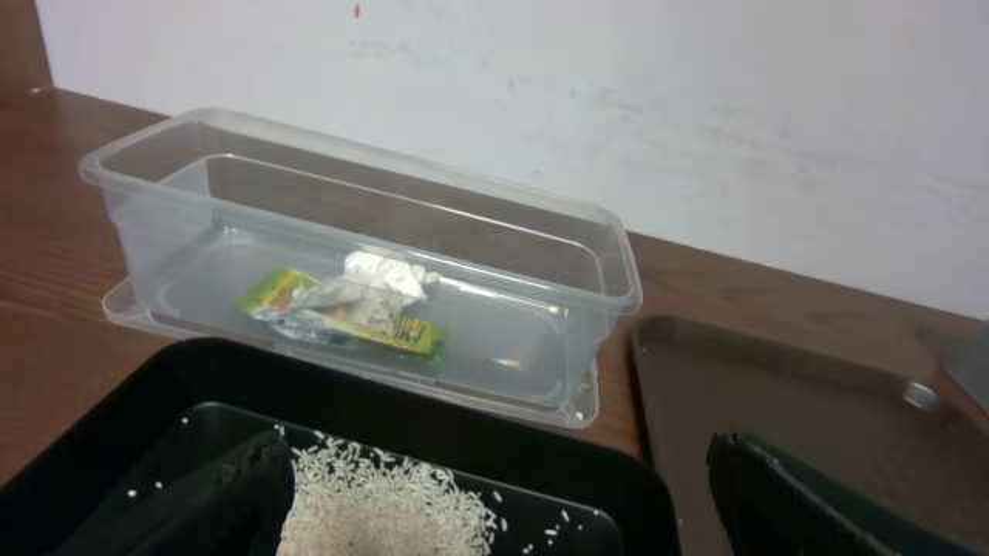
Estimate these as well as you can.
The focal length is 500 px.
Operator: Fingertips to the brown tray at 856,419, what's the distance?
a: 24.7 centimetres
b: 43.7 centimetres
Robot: b
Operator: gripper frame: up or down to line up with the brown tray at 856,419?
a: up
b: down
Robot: b
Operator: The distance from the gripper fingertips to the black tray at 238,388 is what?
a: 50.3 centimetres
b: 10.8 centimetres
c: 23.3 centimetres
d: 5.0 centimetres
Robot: c
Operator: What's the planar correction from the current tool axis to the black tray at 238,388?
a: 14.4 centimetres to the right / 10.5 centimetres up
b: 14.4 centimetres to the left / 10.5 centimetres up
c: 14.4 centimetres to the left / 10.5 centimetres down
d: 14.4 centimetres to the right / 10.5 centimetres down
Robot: c
